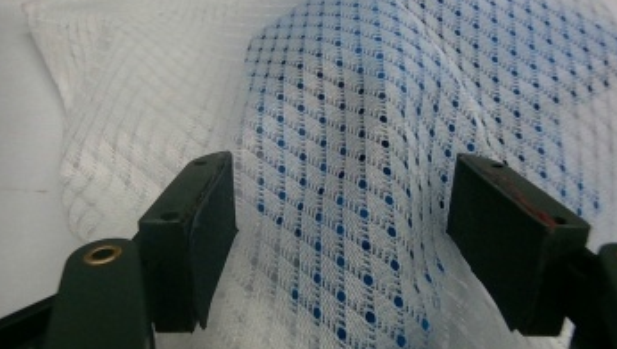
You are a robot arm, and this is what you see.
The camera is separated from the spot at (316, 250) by 97 mm.
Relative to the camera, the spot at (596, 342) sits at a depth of 62 mm.
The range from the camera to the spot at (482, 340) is 92 mm.
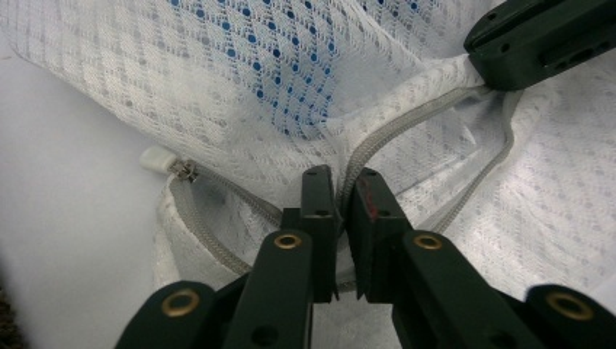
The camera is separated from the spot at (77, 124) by 131 mm.
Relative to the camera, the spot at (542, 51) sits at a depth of 99 mm.
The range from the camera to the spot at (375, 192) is 83 mm.
